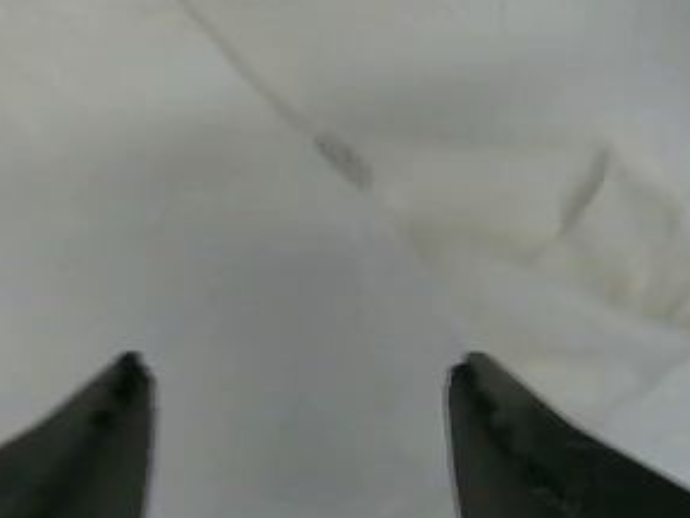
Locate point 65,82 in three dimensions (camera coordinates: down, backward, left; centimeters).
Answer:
(-5.5, -28.5, 8.6)

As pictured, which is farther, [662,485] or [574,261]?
[574,261]

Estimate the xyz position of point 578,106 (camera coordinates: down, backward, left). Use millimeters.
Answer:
(-42, -261, -65)

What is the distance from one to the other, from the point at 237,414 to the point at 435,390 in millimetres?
60

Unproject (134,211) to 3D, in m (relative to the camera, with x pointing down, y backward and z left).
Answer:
(-0.015, -0.285, 0.064)

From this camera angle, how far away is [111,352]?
290 millimetres

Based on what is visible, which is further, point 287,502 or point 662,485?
point 287,502

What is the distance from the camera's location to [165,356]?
28.7cm

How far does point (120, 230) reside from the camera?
0.939ft

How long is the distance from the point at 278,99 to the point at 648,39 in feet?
0.34

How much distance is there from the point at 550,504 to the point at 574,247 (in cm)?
18.4

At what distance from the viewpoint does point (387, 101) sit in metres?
0.27

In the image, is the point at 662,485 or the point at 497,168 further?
the point at 497,168

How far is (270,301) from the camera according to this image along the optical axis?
0.918 feet

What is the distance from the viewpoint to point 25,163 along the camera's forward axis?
290mm

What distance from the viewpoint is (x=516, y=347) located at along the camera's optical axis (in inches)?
10.59

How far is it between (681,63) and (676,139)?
2.1cm

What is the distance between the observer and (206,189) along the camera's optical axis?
0.28 m

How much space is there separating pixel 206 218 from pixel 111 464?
0.19 metres

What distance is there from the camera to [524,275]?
0.27 m

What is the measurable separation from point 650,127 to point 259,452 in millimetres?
147
